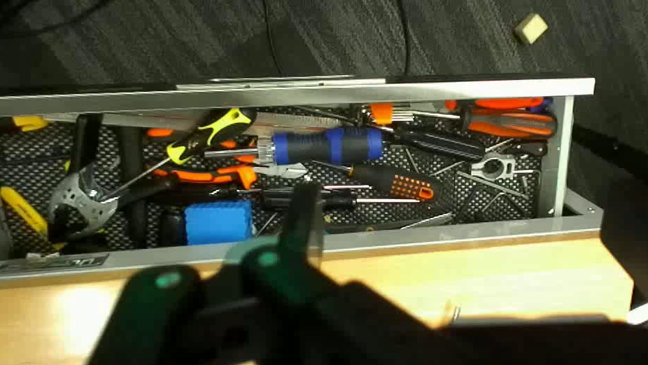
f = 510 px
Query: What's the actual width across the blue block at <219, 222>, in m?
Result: 0.045 m, roughly.
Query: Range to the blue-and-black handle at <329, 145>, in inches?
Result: Maybe 22.6 in.
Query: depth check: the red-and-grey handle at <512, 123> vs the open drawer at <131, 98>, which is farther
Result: Farther: the red-and-grey handle
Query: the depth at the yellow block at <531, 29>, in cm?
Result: That's 157.3 cm.
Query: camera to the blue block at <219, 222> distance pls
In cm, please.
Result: Somewhere near 57.1 cm.
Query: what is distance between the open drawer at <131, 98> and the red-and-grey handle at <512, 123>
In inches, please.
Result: About 16.1 in, straight-line.
